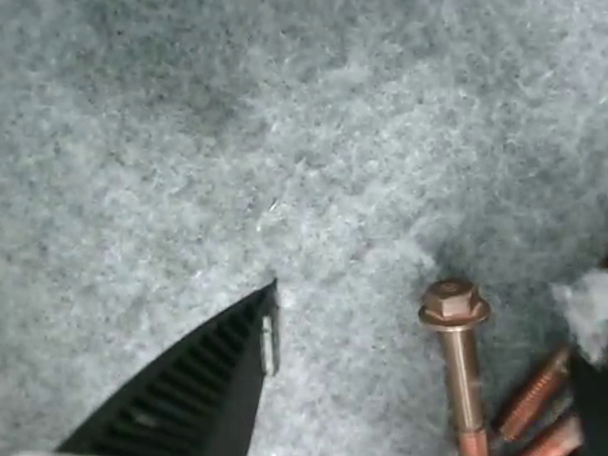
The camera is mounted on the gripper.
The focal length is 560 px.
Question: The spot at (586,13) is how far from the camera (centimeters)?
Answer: about 16.3 cm

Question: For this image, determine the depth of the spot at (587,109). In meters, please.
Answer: about 0.168 m

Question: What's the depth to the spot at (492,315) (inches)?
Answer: about 6.9 in

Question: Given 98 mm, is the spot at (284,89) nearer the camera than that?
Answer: no

